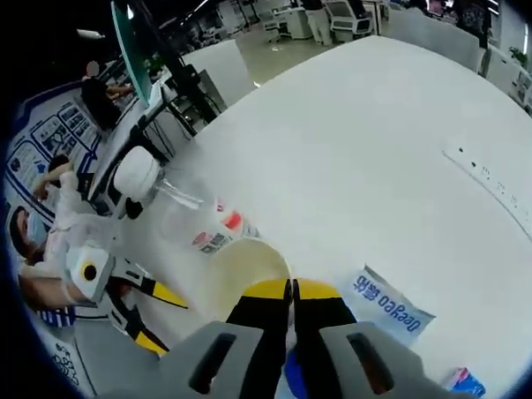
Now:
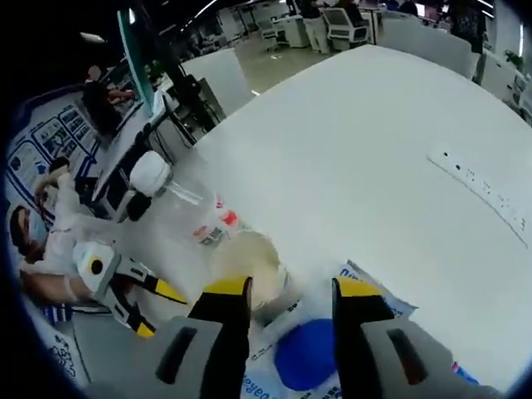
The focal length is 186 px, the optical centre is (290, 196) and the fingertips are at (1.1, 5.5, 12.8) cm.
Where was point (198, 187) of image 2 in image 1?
[197, 185]
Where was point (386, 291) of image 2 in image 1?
[405, 300]
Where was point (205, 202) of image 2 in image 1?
[204, 205]
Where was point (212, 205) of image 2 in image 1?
[212, 208]
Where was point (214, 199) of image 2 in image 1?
[215, 201]
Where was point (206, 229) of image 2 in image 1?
[207, 235]
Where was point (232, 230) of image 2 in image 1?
[235, 235]
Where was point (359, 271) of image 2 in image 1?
[377, 278]
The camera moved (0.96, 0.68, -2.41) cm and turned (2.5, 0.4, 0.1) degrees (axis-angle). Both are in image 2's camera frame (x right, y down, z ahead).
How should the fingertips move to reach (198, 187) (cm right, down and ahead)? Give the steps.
In image 1: (197, 185)
Lens distortion: small
Without the rotation = (197, 185) rotated by (-2.5, -0.4, -0.1) degrees = (196, 193)
Shift in y = 193 − 187 = 6 px, too small to triangulate
Depth by eye ≈ 14.6 cm
Right of the camera ≈ -7.9 cm
Down from the camera ≈ -0.8 cm
From the fingertips = (right, down, depth) − fingertips = (-7.9, -0.8, 14.6) − (1.1, 5.5, 12.8) = (-9.0, -6.3, 1.8) cm
Would closing now pinch that exact spot? no
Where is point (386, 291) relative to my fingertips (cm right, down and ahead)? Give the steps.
In image 1: (405, 300)
Lens distortion: too large to triangulate
Depth by eye ≈ 15.3 cm
Right of the camera ≈ 9.8 cm
Down from the camera ≈ 9.6 cm
From the fingertips = (right, down, depth) − fingertips = (9.8, 9.6, 15.3) − (1.1, 5.5, 12.8) = (8.7, 4.1, 2.5) cm
Would closing now pinch that exact spot? no
